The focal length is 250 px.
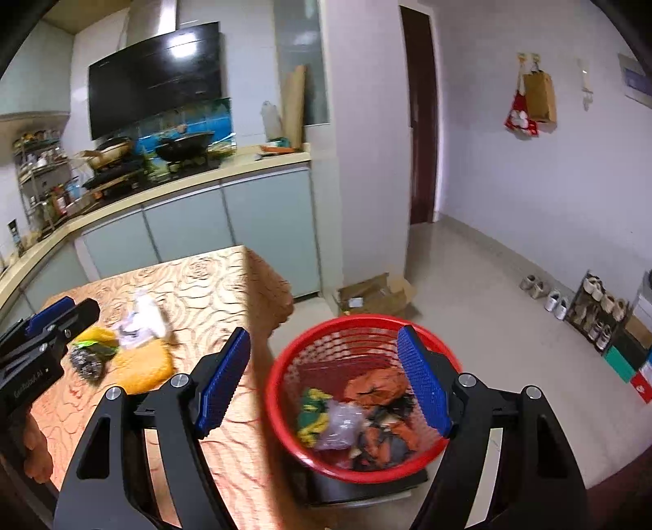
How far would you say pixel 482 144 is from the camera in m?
1.47

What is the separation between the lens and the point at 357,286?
1.07 meters

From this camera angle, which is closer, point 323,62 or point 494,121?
point 323,62

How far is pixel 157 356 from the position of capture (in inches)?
9.34

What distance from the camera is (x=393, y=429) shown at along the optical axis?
248 mm

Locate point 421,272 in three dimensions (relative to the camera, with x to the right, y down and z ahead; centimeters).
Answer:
(63.4, 2.7, 154.2)

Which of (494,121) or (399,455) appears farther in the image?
(494,121)

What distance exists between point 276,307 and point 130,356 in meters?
0.41

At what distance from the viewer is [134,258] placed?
891 mm

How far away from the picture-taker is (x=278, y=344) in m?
1.15

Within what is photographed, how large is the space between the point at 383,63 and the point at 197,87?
1007 mm

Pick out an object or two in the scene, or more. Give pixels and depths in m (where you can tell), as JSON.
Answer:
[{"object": "steel scourer", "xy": [87, 364]}, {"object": "red basket", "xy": [285, 367], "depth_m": 0.259}, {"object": "cardboard box", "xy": [375, 296], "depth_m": 1.064}]

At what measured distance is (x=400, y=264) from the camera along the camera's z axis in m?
1.12

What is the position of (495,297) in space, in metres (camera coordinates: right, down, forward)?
(1.034, 0.178, 1.253)

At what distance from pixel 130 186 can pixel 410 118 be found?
6.513ft

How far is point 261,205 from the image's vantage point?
3.363 ft

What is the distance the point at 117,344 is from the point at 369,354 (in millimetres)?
378

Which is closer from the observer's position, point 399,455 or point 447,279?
point 399,455
